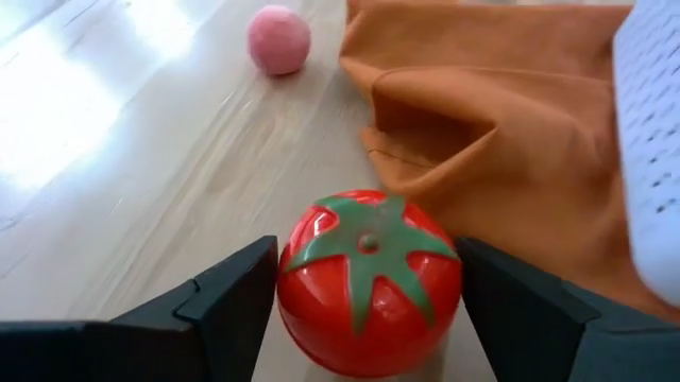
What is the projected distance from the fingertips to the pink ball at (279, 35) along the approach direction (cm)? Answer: 8.9 cm
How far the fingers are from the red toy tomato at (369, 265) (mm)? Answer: 23 mm
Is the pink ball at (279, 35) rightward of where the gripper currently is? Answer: no
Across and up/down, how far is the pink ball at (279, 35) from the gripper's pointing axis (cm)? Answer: left by 4.1 cm / up by 7.1 cm
